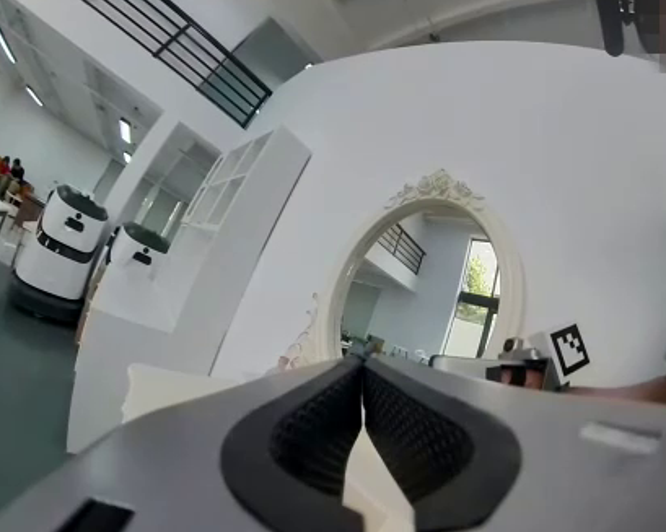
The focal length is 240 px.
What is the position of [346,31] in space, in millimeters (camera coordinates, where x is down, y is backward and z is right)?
(-4535, -3524, 167)

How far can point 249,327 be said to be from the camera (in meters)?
1.065

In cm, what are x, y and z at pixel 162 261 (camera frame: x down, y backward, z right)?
(-1.1, -199.4, -152.9)

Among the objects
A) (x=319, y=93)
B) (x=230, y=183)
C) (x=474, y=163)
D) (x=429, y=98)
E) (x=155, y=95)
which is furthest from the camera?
(x=155, y=95)

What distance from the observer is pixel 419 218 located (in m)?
0.703

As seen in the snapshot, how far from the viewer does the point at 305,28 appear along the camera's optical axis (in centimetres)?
307.3

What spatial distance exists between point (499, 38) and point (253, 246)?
4674 millimetres

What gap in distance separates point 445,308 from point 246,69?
13.210 ft

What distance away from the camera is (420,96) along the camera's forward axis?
0.927 metres

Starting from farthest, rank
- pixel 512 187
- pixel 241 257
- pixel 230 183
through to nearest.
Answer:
pixel 230 183, pixel 241 257, pixel 512 187

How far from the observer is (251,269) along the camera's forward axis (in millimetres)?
1215

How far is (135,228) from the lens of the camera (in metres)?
1.878

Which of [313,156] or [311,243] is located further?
[313,156]

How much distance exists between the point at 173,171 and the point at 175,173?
5.3cm

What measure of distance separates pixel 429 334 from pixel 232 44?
456.2 centimetres

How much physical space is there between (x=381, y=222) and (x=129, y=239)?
2171 mm

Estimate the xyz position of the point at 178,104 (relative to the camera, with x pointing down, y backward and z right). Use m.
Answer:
(-1.866, -2.335, -1.908)

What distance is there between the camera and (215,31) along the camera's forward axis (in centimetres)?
254.9

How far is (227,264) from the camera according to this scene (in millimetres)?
1128

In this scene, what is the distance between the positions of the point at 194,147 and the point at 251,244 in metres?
2.972

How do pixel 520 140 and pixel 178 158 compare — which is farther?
pixel 178 158

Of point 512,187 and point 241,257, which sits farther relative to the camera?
point 241,257

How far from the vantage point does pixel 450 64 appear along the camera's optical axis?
2.889 feet
